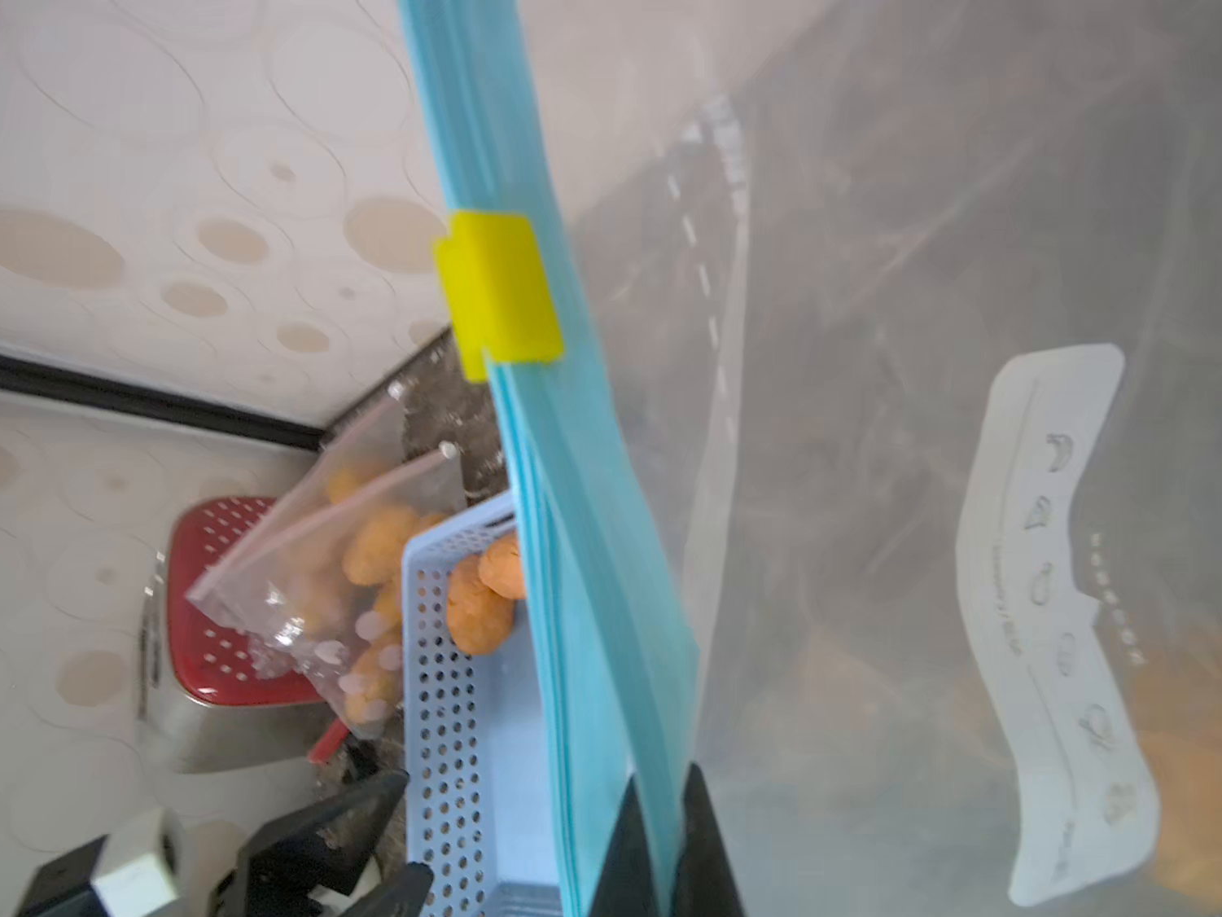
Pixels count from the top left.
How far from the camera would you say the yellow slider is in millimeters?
The distance from the camera to the yellow slider is 69 mm.
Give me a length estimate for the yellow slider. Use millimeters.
The longest visible dimension of the yellow slider is 19 mm.
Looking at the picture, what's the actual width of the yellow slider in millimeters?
In reality, the yellow slider is 13 mm wide.
